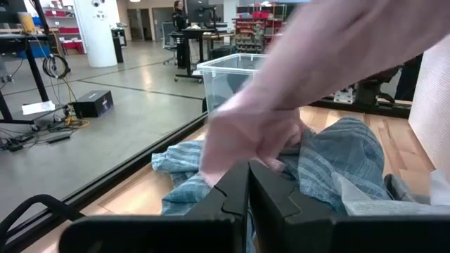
range to the blue-striped cloth seen at (337,161) from gripper tips (inches): 6.3
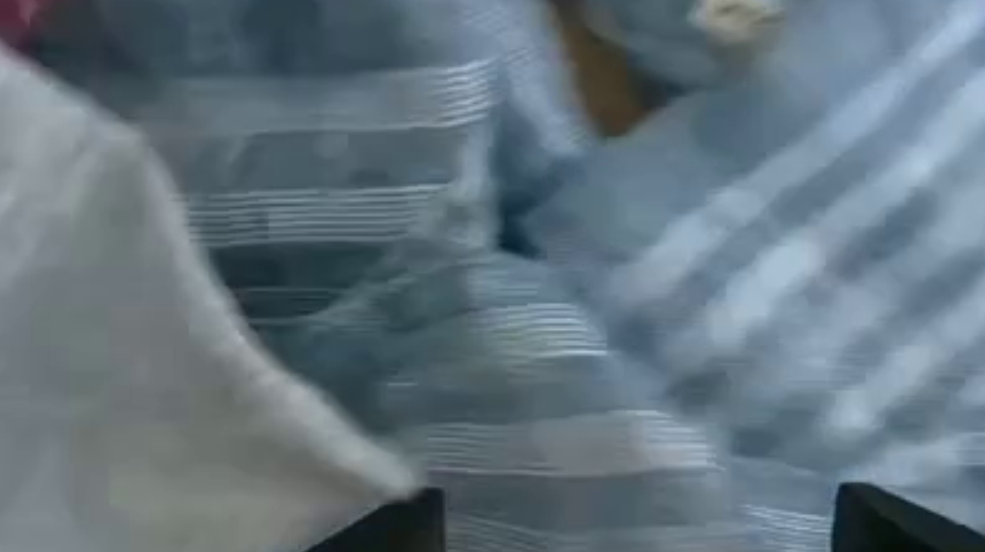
range to the grey cloth seen at (16,374) from gripper tips (inches): 3.5
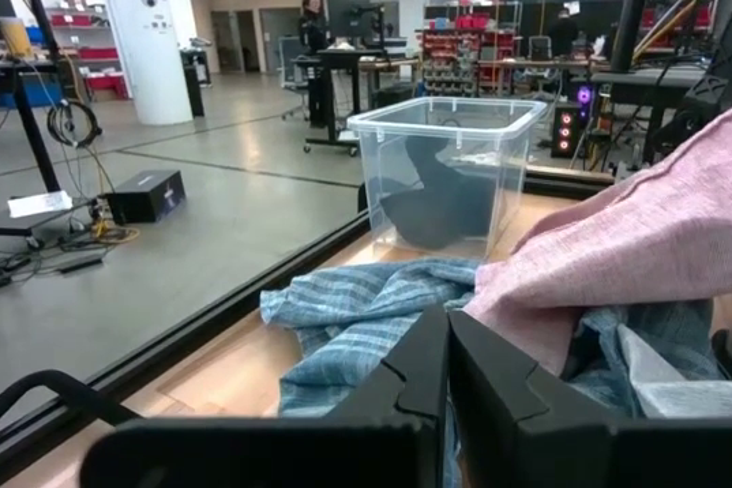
range to the blue-striped cloth seen at (361,307) from gripper tips (inches): 10.2
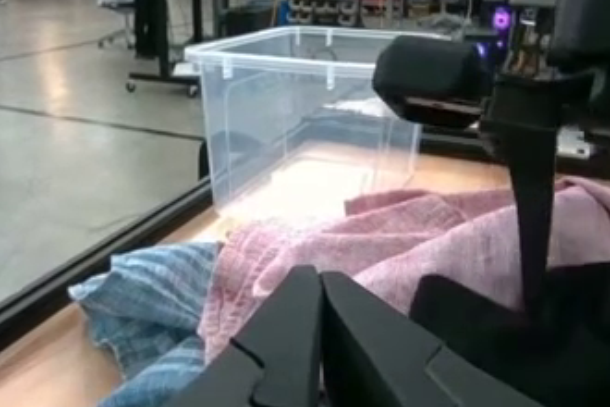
range to the blue-striped cloth seen at (152,304) from gripper tips (inches): 10.3
